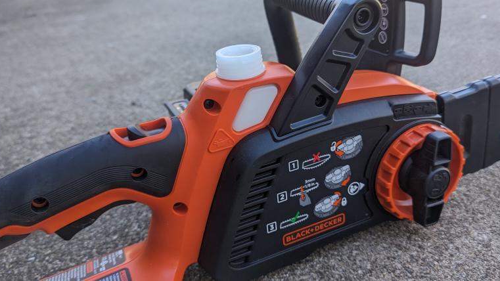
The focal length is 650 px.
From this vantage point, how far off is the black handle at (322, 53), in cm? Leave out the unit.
45.8

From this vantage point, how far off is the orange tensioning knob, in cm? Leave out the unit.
50.0

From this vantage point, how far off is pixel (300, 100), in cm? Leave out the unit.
46.2

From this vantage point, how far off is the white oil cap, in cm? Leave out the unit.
44.6

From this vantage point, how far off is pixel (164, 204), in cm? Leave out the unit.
46.5

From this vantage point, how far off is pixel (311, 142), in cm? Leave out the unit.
47.3

